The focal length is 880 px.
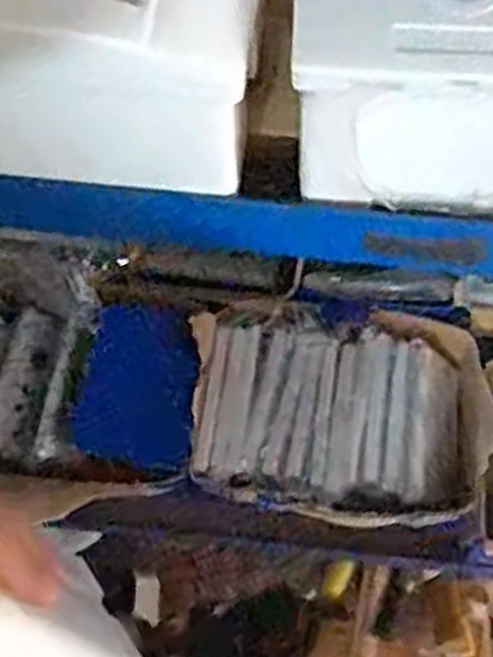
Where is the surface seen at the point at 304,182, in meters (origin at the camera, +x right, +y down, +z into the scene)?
(0.015, -0.037, 0.223)

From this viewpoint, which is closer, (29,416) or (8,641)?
(8,641)

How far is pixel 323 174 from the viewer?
0.716ft

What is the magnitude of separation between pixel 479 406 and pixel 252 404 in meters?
0.176

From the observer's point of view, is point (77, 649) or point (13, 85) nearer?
point (13, 85)

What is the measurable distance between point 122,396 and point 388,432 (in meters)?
0.208

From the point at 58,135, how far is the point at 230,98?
4.9cm

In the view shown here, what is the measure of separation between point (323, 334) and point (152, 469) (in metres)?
0.170

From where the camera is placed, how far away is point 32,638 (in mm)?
240

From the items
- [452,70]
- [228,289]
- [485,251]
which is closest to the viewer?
[452,70]

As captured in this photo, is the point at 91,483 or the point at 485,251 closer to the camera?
the point at 485,251

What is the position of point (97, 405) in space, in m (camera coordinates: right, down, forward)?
(-0.113, 0.058, 0.698)

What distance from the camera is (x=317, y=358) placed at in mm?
714

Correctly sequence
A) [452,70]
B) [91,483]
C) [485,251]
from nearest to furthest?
[452,70] < [485,251] < [91,483]

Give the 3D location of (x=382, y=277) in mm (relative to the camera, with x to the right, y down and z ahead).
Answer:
(115, -44, 744)

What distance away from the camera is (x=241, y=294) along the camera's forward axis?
757 mm

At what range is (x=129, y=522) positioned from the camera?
67.4 centimetres

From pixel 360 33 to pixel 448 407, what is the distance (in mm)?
564

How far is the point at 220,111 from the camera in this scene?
190 millimetres

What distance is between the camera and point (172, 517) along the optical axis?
67.4cm

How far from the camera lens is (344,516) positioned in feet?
2.156

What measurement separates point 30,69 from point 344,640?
3.271 ft

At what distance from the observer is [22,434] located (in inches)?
27.98
